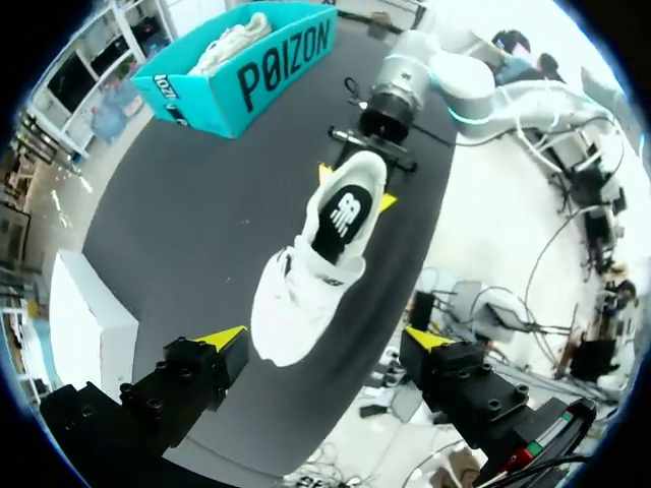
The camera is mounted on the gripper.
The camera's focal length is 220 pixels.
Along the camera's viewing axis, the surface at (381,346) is 30.8 centimeters out.
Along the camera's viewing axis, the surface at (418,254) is 33.5 centimeters out.
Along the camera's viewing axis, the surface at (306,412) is 28.0 centimeters out.
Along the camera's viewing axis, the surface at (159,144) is 32.4 centimeters out.
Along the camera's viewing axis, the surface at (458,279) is 104.7 centimeters out.
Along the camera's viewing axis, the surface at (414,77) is 23.3 centimeters out.
